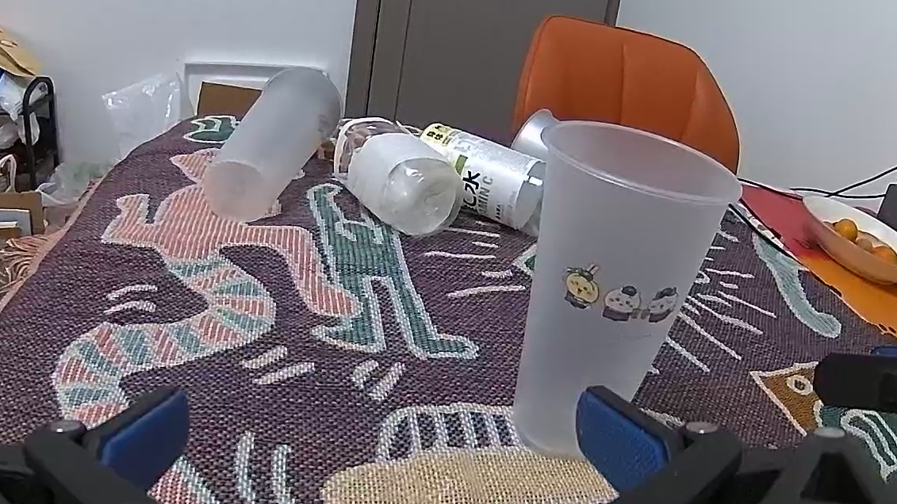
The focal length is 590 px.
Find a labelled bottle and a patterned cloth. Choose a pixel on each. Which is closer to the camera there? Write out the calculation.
Labelled bottle: pixel (490, 181), depth: about 45.6 cm
Patterned cloth: pixel (274, 293), depth: about 35.4 cm
Comparison: 35.4 < 45.6
Closer to the camera: patterned cloth
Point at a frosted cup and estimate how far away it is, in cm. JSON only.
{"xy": [615, 268], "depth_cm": 20.4}
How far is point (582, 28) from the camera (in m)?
0.93
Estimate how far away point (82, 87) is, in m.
1.67
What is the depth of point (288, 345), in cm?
31.3
